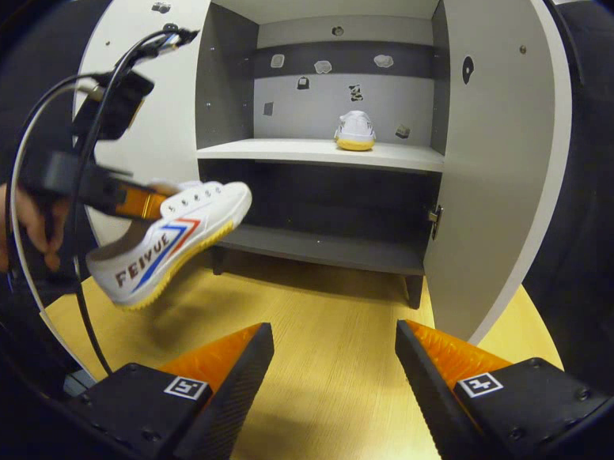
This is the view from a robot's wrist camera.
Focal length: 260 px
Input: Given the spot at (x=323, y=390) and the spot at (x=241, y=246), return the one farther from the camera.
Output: the spot at (x=241, y=246)
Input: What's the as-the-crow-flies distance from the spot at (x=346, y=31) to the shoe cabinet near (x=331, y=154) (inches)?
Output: 18.0 in
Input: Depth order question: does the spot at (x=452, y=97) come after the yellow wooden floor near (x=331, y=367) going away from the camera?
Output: no
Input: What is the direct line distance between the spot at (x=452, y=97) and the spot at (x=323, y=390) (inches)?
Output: 20.5 in
